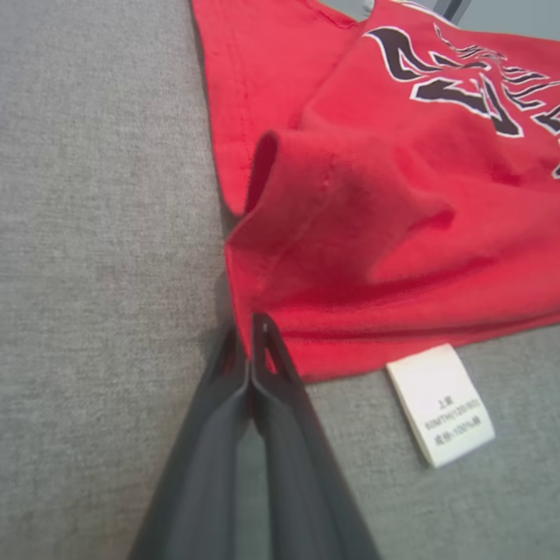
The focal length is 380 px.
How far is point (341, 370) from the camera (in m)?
0.11
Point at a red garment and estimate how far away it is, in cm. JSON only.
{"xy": [471, 208], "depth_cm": 15.9}
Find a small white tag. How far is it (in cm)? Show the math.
Location: (437, 393)
Edge pixels: (420, 353), (464, 454)
Span in the image = √((464 − 420)² + (454 − 353)²) = 110 px
Real span ≈ 3.2 cm
Depth = focal length × real span / span in the image = 380 × 3.2 / 110 = 11.1 cm
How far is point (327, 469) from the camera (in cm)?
6.2
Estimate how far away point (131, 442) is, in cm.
9.0
